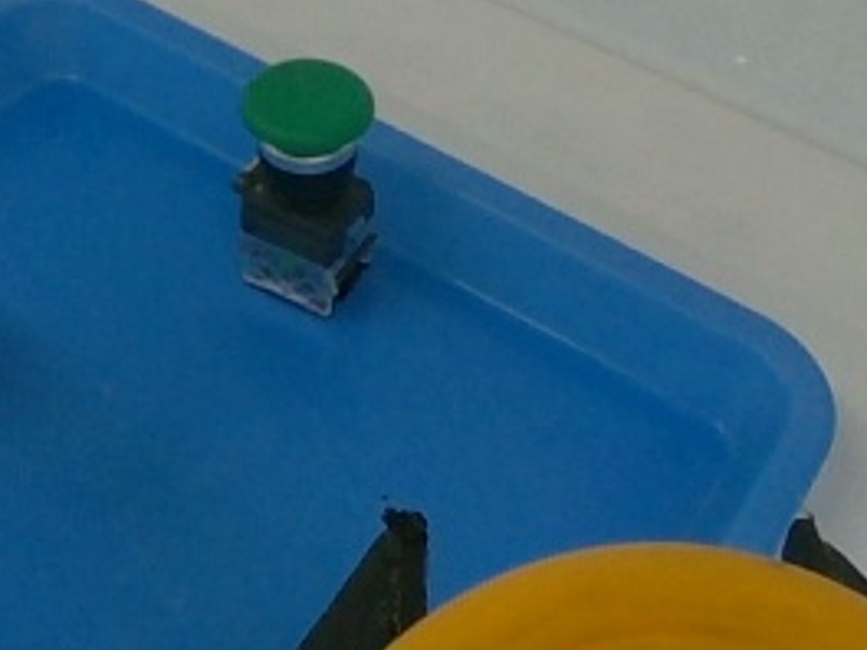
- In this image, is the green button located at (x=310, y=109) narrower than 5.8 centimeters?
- Yes.
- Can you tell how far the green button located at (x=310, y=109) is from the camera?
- 37.3 centimeters.
